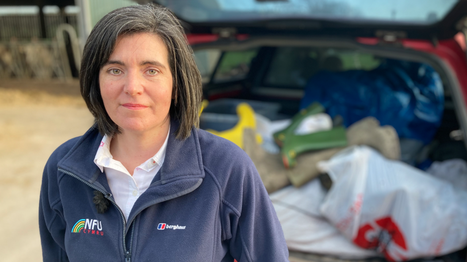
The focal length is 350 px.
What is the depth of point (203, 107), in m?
3.507
